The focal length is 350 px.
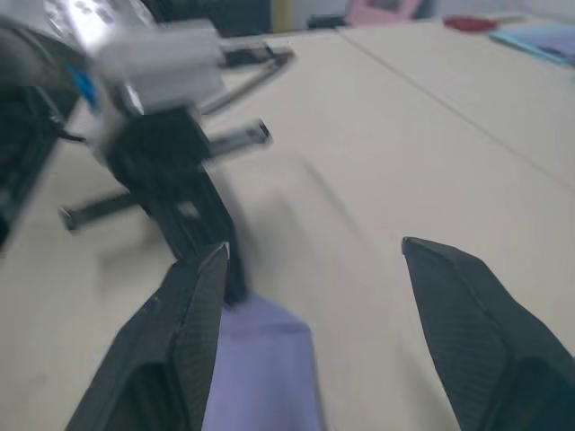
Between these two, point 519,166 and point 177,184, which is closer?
point 177,184

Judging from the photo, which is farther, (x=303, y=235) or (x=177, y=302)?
(x=303, y=235)

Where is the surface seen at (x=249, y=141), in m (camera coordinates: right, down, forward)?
(-0.022, -0.040, 0.199)

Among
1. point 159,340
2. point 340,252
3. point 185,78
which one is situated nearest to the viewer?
point 159,340

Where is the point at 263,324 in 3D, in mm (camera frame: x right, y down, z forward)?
(-12, 55, 174)

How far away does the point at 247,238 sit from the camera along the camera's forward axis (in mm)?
226

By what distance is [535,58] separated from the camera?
19.49 inches

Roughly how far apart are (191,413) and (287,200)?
19.5 centimetres

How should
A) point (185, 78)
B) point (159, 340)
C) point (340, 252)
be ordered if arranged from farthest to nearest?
point (340, 252), point (185, 78), point (159, 340)

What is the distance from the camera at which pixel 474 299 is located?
0.221 ft

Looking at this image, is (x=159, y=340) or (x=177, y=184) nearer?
(x=159, y=340)

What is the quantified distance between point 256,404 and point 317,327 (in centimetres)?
4.7

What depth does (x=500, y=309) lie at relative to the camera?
0.212 feet

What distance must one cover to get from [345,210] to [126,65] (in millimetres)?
162

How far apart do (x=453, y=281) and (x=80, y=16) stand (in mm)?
195

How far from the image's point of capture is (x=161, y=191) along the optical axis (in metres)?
0.18

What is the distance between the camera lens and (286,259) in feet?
0.69

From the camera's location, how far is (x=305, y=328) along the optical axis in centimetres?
17.4

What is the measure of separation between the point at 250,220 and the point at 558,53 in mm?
556

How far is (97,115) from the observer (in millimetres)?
166

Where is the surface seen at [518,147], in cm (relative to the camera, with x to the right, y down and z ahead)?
(20.2, -5.7, 30.7)

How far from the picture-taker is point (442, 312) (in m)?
0.08

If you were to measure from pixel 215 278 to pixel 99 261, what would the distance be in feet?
0.51
